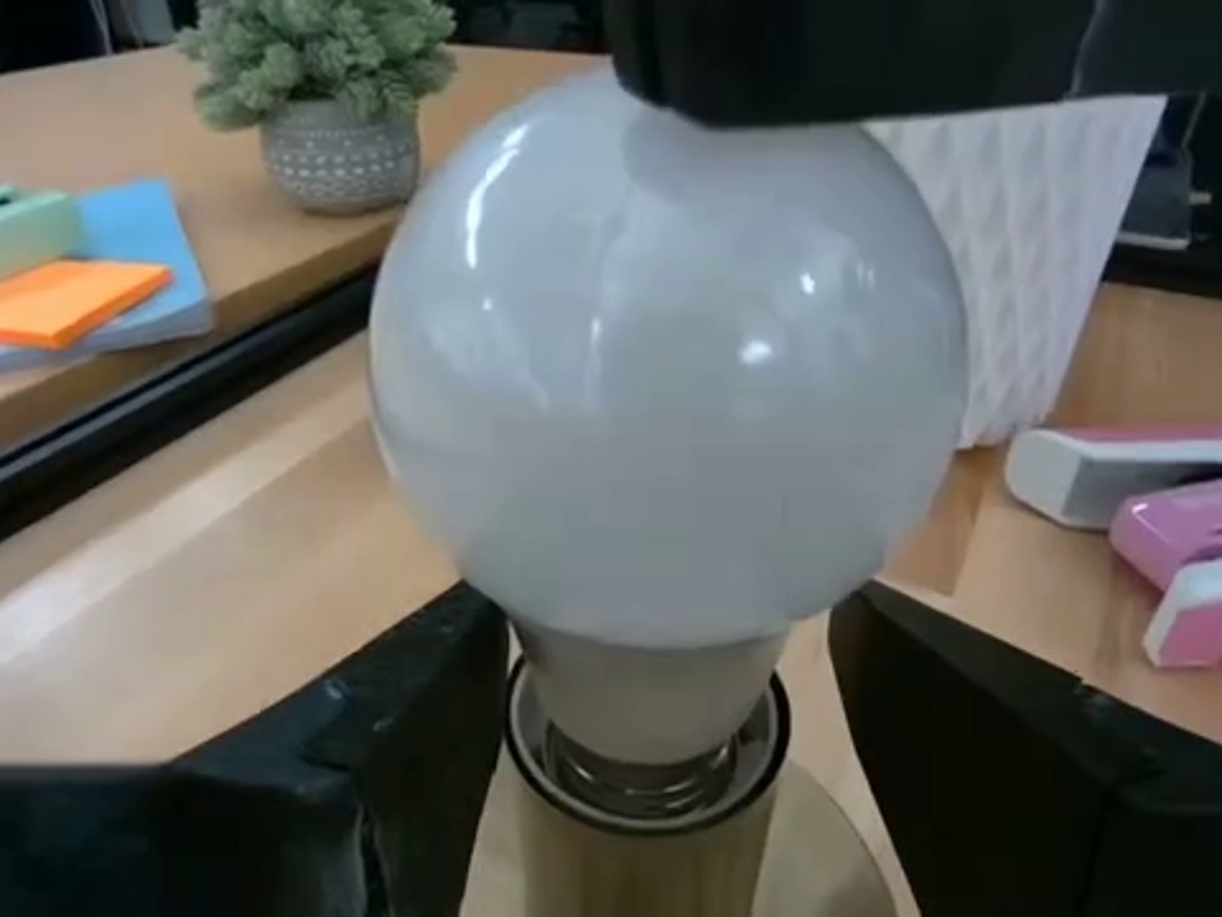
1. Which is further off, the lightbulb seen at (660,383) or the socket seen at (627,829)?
The socket is farther.
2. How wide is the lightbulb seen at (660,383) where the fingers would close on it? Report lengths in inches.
I'd say 2.1 inches.
